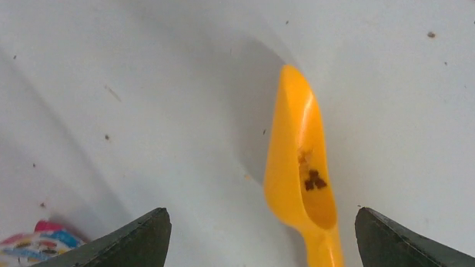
Euclidean distance to the yellow scoop at x=296, y=182 from fingertips: 8cm
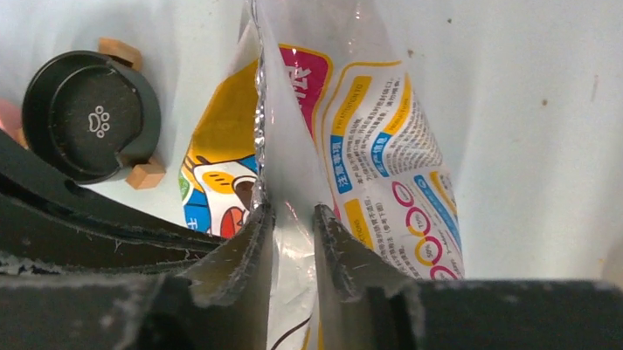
Euclidean distance to the black round dish at x=90, y=105 from fingertips: 33cm
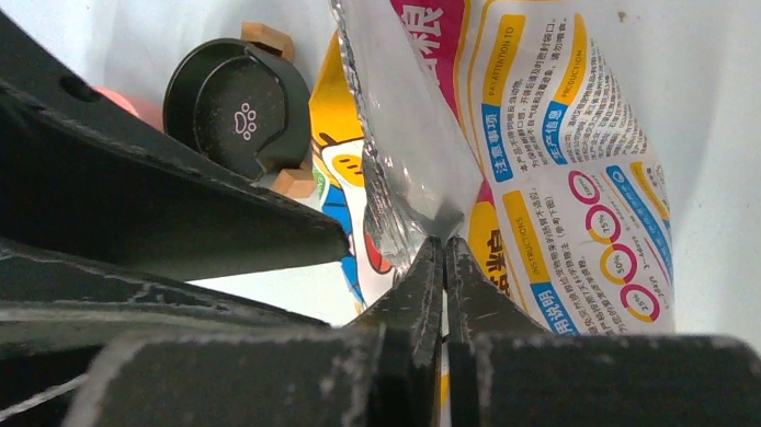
Euclidean distance to the black round dish at x=236, y=101 from fingertips: 34cm
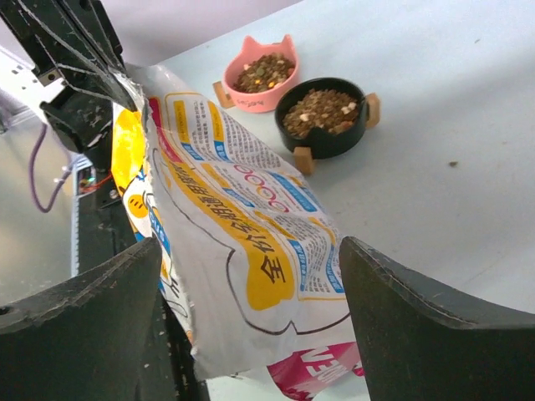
Euclidean distance to the small black bowl at x=328, y=145 from fingertips: 36cm
